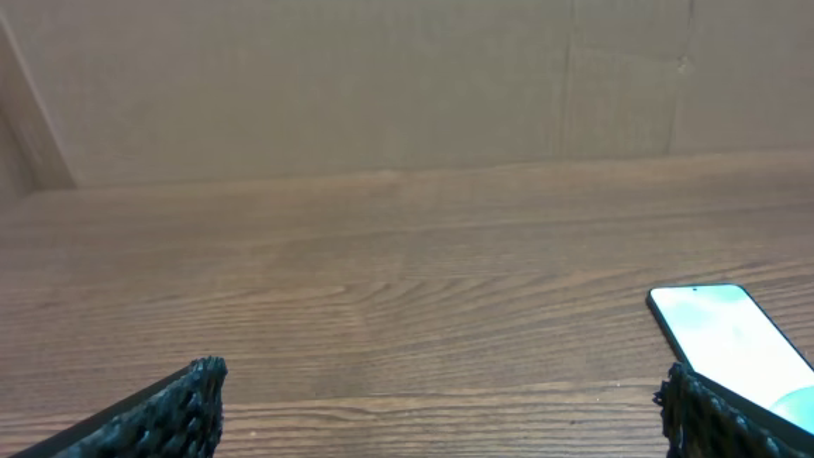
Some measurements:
Prompt: Estimate the straight-line distance from the gripper tips to the phone at pixel (727, 340). I need it in inches. A rough figure will do. Write numbers in words.
Response: Twelve inches.

